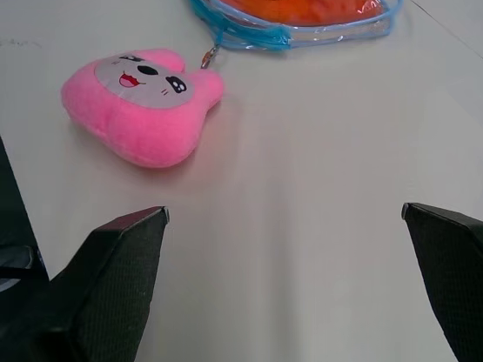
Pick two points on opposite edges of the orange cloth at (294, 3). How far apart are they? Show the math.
True size ≈ 15.0 cm
Opposite edges: (226, 3), (379, 3)
Size in pixels = 379 - 226 = 153 px
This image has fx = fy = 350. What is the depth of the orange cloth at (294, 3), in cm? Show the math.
Depth = focal length · true size / size in pixels = 350 · 15.0 / 153 = 34.3 cm
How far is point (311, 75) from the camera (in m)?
0.30
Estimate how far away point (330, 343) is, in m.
0.20
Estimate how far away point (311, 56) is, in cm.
30.8
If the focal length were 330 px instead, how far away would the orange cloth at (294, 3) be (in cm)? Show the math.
Depth = focal length · true size / size in pixels = 330 · 15.0 / 153 = 32.4 cm
